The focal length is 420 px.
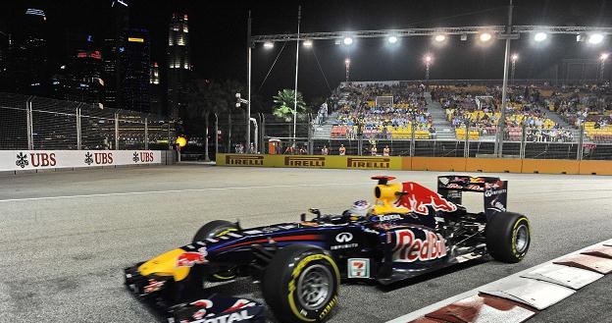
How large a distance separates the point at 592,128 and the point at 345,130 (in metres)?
13.8

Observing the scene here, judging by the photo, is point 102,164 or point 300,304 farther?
point 102,164

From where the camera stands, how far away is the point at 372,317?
10.5 feet

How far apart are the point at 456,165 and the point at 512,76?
24360mm

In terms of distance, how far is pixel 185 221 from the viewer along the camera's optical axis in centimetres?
683

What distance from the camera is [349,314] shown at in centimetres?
326

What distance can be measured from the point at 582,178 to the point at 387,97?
20.6 m

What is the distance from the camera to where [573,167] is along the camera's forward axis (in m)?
20.6

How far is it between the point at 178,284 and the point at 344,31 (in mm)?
21165

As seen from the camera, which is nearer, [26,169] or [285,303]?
[285,303]

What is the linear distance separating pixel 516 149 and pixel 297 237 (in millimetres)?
21633

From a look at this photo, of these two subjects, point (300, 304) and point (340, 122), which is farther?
point (340, 122)

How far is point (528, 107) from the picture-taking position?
32.6m

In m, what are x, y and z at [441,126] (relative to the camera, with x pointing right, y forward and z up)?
(9.43, 28.94, 2.45)

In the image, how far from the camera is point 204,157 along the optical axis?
3531cm

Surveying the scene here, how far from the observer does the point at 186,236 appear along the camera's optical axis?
18.9ft

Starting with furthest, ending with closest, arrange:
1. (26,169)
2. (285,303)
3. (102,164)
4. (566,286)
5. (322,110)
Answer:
(322,110)
(102,164)
(26,169)
(566,286)
(285,303)

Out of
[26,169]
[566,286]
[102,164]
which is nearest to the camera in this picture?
[566,286]

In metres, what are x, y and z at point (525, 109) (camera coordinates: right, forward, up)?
(17.05, 32.41, 4.04)

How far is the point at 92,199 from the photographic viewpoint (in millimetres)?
9156

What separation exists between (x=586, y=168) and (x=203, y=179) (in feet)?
60.1

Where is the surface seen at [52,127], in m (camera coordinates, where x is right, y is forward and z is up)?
(-10.98, 18.05, 1.49)

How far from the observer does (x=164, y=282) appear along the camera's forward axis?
2.91 metres
